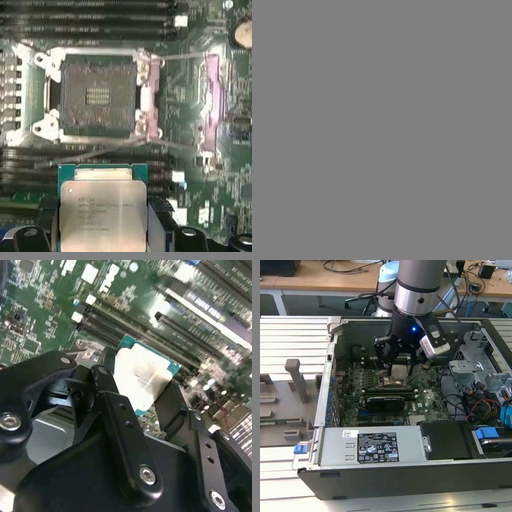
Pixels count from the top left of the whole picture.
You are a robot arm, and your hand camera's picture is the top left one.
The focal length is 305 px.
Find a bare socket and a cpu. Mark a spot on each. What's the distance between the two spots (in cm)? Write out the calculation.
Bare socket: pixel (98, 93), depth ≈ 24.1 cm
Cpu: pixel (101, 220), depth ≈ 14.4 cm
Offset across the image ≈ 6.0 cm
Depth offset = 24.1 − 14.4 = 9.7 cm
Distance = √(offset across the image² + depth offset²) = √(6.0² + 9.7²) = 11.4 cm
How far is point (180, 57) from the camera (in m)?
0.24
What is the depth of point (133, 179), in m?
0.15
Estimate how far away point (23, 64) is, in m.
0.25
